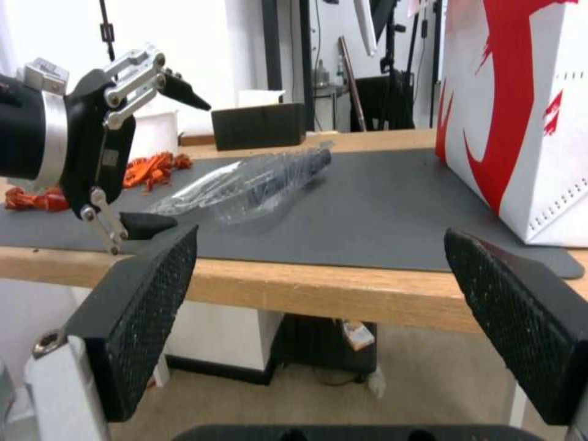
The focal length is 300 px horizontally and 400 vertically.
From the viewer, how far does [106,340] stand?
65 millimetres

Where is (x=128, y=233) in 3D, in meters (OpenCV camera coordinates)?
(-0.164, 0.009, 0.289)

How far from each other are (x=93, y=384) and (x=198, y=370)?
134.4 cm

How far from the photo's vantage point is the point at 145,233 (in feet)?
0.982

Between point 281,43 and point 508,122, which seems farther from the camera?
point 281,43

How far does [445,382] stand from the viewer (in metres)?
1.134

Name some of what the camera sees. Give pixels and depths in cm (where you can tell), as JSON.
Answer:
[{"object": "container", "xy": [257, 183]}, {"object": "bag", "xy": [520, 123], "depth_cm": 23.4}]

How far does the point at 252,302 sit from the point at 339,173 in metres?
0.284

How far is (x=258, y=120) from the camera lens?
740mm

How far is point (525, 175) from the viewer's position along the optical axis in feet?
0.756

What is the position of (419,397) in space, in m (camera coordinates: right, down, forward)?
(0.453, 0.489, 1.090)

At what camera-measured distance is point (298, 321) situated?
1397mm

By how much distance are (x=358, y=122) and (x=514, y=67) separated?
2580 mm

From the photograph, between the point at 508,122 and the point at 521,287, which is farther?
the point at 508,122

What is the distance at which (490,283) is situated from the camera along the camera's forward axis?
9.3 centimetres

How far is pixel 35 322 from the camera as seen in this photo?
1.149m

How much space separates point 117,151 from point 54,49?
3.655 ft

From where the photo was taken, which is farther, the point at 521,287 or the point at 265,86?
the point at 265,86
